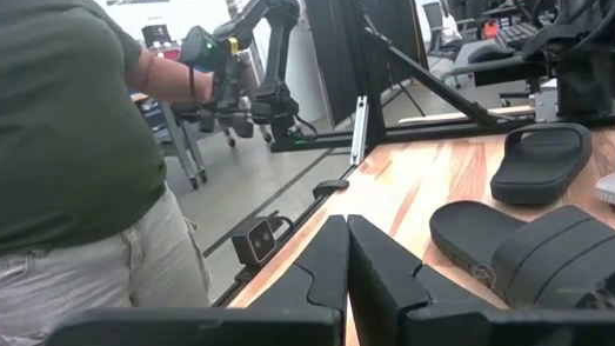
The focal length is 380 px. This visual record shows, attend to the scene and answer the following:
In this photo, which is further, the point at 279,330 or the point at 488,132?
the point at 488,132

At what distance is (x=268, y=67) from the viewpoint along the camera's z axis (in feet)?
3.022

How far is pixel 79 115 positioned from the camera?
584 millimetres

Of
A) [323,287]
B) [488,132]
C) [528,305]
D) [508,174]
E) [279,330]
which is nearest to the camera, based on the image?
[279,330]

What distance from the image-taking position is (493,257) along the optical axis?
31.7cm

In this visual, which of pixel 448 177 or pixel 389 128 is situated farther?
pixel 389 128

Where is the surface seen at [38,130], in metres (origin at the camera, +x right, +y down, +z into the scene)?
(-0.386, -0.062, 0.541)

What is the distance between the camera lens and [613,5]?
41.0 centimetres

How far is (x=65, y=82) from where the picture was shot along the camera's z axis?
1.863ft

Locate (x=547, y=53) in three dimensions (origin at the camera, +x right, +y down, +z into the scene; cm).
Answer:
(31.0, -15.4, 48.3)

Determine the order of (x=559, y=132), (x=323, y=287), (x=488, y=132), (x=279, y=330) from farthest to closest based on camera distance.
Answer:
(x=488, y=132)
(x=559, y=132)
(x=323, y=287)
(x=279, y=330)

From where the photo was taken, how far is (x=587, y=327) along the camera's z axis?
0.035 metres

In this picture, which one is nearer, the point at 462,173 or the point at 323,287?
the point at 323,287

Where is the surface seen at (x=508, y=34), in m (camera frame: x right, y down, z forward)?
(0.617, -0.424, 1.147)

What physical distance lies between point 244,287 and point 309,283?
1.337 feet

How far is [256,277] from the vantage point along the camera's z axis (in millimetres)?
461

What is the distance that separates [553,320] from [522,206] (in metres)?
0.483

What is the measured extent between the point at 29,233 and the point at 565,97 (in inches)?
34.41

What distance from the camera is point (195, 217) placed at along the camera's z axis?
3150mm

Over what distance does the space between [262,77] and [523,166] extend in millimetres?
623

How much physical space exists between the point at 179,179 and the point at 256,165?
93.0cm

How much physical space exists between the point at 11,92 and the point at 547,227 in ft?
2.155

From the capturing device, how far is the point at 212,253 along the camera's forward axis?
8.139 feet
